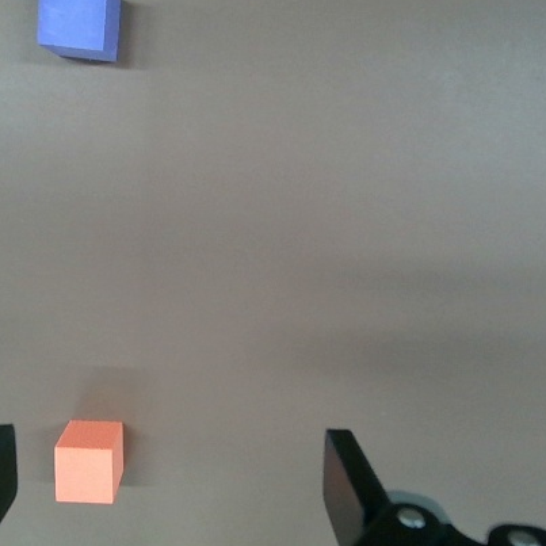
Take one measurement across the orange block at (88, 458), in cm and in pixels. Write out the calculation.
Physical span: about 8.2 cm
Opposite edges: (88, 422), (88, 501)
Span in the image = 501 - 422 = 79 px
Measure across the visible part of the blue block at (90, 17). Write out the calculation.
Physical span: about 7.5 cm
Opposite edges: (39, 13), (120, 20)
Span in the image = sqrt((120 - 39)^2 + (20 - 13)^2) = 81 px
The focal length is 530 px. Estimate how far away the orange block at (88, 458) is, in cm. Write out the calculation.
Depth = focal length * physical span / span in the image = 530 * 8.2 / 79 = 55.0 cm
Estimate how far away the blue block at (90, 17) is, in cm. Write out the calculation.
Depth = focal length * physical span / span in the image = 530 * 7.5 / 81 = 49.1 cm
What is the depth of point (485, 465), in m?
0.599
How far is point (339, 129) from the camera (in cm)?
53.1
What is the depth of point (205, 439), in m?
0.599
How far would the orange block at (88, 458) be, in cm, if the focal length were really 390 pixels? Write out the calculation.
Depth = focal length * physical span / span in the image = 390 * 8.2 / 79 = 40.5 cm
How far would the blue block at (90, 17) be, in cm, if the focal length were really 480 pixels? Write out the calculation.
Depth = focal length * physical span / span in the image = 480 * 7.5 / 81 = 44.4 cm
